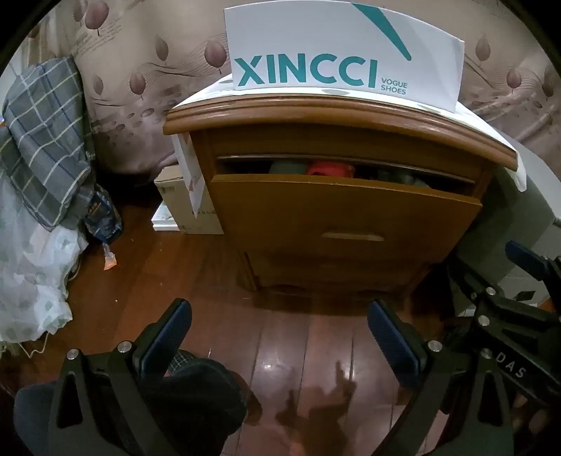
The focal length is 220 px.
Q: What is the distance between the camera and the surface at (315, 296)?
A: 54.0 cm
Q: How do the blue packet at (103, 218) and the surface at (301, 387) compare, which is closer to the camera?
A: The surface at (301, 387)
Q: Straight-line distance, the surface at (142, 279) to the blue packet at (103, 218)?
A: 40.9 cm
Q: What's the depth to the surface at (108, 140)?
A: 64.1 cm
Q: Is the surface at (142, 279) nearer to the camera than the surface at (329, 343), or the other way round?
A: The surface at (329, 343)
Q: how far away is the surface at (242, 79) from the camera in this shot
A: 23.6 cm
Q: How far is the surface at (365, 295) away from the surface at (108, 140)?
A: 112.9 cm
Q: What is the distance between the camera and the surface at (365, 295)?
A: 52.4 cm
